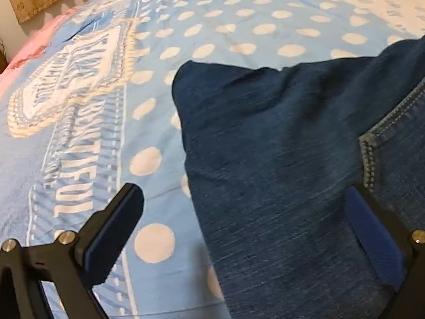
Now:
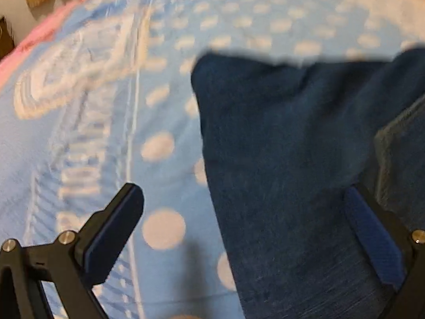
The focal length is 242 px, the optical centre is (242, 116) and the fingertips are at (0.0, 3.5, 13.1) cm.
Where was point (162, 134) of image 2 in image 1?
[149, 148]
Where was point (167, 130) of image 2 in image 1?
[154, 144]
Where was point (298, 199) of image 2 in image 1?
[280, 211]
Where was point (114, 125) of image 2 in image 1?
[103, 140]
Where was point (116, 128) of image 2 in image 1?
[106, 143]
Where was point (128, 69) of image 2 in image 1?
[115, 82]
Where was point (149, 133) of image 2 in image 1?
[137, 147]
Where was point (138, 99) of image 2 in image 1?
[126, 113]
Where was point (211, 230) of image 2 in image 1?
[199, 243]
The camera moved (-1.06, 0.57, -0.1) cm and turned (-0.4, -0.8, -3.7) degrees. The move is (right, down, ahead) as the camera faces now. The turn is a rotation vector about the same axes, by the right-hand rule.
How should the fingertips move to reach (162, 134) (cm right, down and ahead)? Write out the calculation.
In image 1: (149, 148)
Lens distortion: too large to triangulate
Depth by eye: about 20.6 cm
Right of the camera: about -7.1 cm
Down from the camera: about 1.6 cm
From the fingertips = (right, down, depth) - fingertips = (-7.1, 1.6, 20.6) - (0.0, 3.5, 13.1) = (-7.1, -1.9, 7.5) cm
Between the fingers? no
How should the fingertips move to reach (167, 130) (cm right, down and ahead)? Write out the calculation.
In image 1: (154, 144)
Lens distortion: too large to triangulate
Depth by eye: about 21.0 cm
Right of the camera: about -6.7 cm
Down from the camera: about 1.2 cm
From the fingertips = (right, down, depth) - fingertips = (-6.7, 1.2, 21.0) - (0.0, 3.5, 13.1) = (-6.7, -2.3, 7.9) cm
Between the fingers? no
